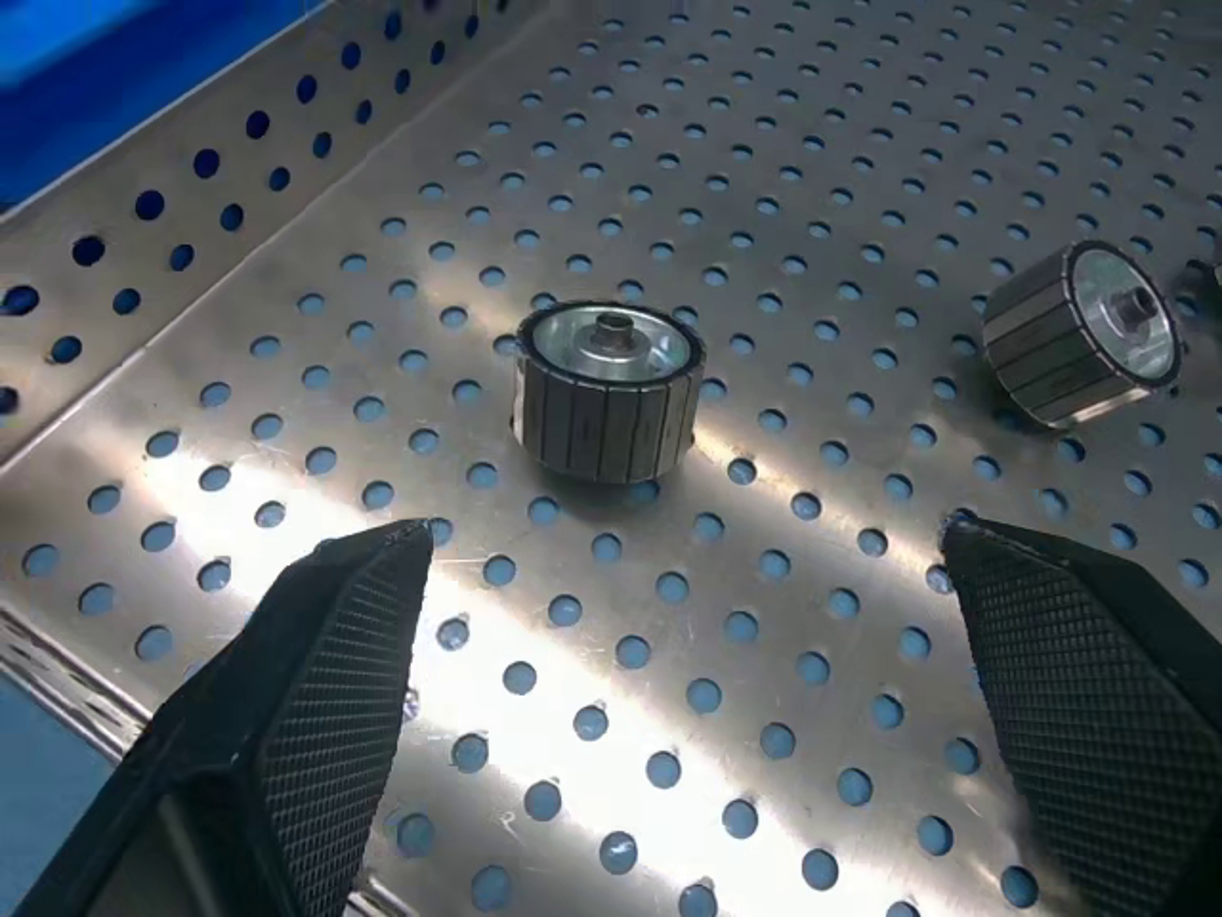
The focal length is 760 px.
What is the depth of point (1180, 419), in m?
0.187
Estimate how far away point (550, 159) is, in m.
0.214
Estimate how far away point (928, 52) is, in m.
0.253
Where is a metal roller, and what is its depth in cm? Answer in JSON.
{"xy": [1079, 333], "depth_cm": 15.9}
